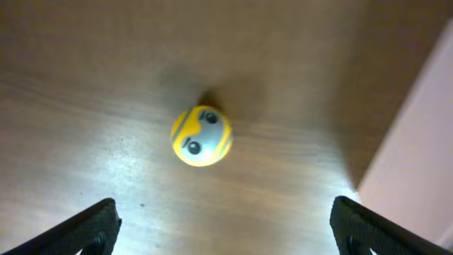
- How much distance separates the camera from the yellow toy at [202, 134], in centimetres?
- 21.2 centimetres
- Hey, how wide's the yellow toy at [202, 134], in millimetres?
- 60 millimetres
